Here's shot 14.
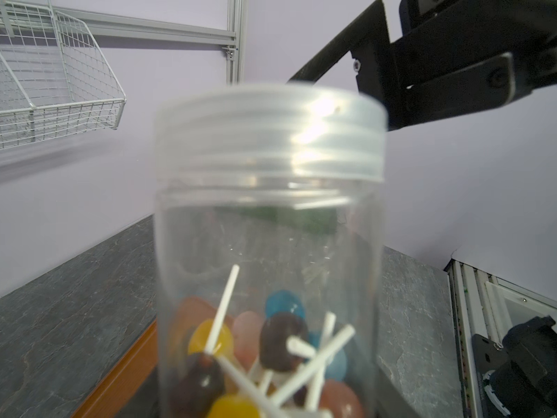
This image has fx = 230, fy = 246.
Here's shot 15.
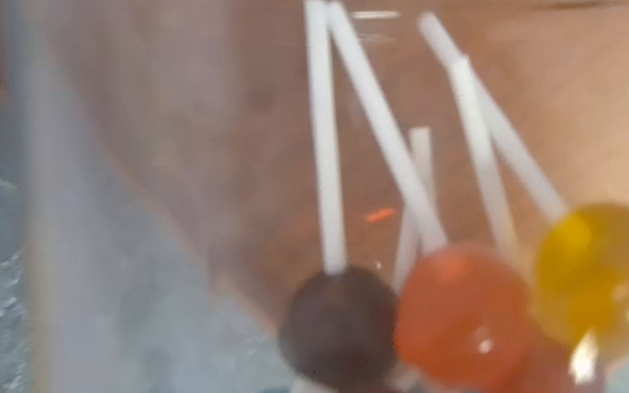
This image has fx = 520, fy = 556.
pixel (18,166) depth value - 155 mm
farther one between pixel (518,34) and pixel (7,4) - Pixel (7,4)
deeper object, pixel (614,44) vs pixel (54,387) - Pixel (54,387)
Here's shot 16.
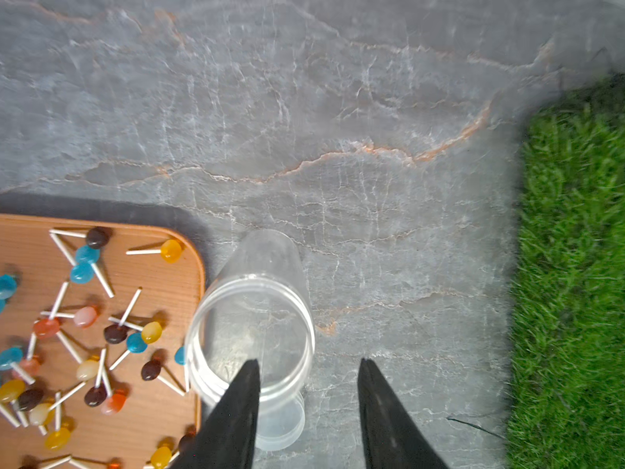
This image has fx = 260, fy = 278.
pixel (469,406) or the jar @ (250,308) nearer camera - The jar @ (250,308)
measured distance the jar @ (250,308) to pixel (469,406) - 235 mm
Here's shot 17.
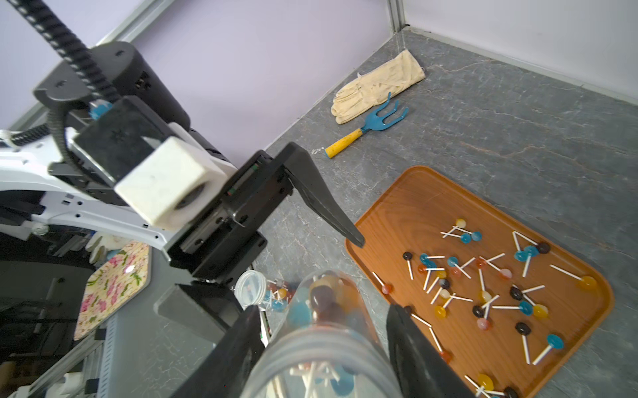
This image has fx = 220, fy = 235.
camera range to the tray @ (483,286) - 323 mm
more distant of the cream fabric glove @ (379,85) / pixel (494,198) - The cream fabric glove @ (379,85)
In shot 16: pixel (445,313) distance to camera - 246 mm
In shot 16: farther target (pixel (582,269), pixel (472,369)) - Pixel (472,369)
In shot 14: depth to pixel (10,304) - 357 mm
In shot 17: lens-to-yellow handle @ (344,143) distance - 557 mm
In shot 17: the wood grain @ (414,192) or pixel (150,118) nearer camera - Pixel (150,118)
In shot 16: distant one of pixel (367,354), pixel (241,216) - Pixel (367,354)
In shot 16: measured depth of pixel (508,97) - 217 mm
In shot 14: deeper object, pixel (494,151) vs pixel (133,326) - Pixel (494,151)
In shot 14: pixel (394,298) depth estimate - 518 mm
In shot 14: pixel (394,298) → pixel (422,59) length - 502 mm
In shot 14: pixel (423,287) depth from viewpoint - 558 mm
